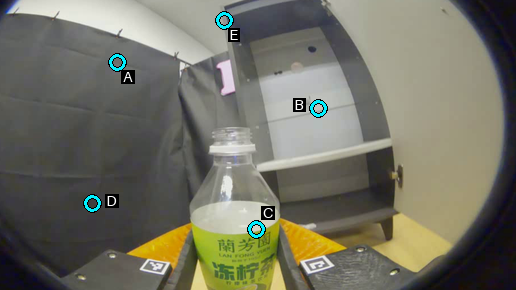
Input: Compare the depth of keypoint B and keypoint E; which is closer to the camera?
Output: keypoint E
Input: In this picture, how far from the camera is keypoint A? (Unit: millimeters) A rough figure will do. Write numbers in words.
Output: seven hundred twenty-seven millimetres
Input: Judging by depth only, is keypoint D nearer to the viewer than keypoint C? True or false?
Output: false
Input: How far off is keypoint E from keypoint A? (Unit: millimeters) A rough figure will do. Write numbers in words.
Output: seven hundred ninety-two millimetres
